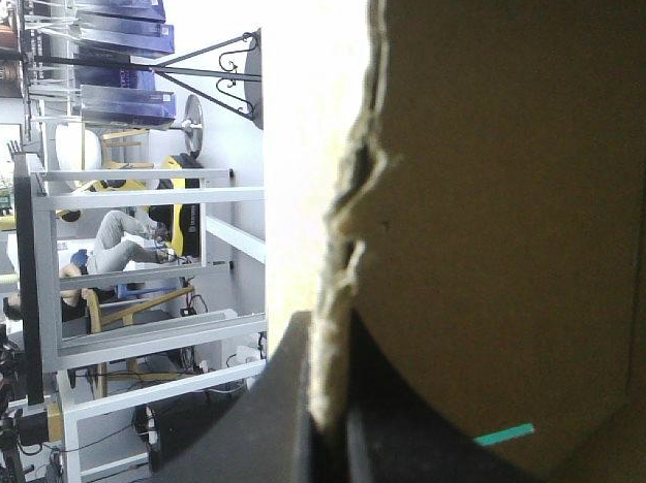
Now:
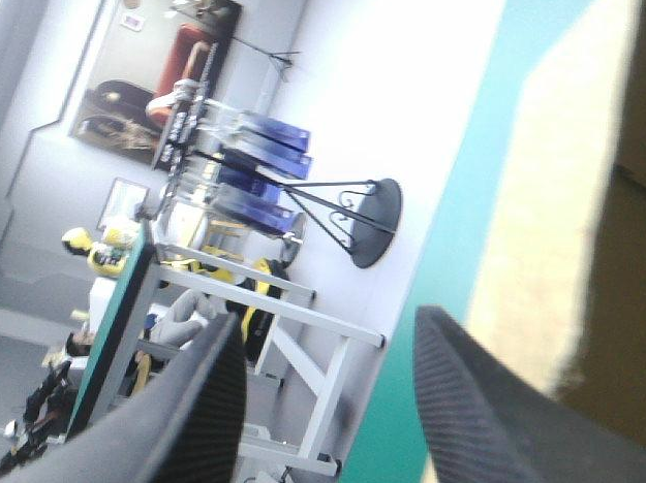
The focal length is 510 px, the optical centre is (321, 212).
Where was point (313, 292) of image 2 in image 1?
[230, 171]
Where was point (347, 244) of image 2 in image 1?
[246, 110]
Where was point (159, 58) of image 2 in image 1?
out of view
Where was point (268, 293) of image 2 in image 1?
[186, 186]
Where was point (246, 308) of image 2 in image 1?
[171, 208]
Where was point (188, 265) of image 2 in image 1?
[91, 188]
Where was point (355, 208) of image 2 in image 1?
[240, 69]
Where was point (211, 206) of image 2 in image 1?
[81, 116]
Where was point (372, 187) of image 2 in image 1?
[251, 40]
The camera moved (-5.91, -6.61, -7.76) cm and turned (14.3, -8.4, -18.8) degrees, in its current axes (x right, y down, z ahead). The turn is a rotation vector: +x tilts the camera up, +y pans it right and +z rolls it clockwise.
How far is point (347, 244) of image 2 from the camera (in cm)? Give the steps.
In image 1: (246, 110)
Lens distortion: small
With the camera's turn undone = (246, 110) rotated by (-14.3, 8.4, 18.8) degrees = (336, 231)
Disparity in y = 231 - 244 = -13 px
Pixels from centre = 231 - 212 = 19 px
Depth = (focal length * move down - pixels from centre * move ahead) / disparity = (510 * (-6.61) - 19 * (-7.76)) / (-13) = (-3371.1 - (-147.44)) / (-13) = -3223.66 / (-13) = 248.0 cm
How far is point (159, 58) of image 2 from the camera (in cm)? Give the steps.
In image 1: out of view, so can't triangulate
Estimated depth ~ 447.3 cm
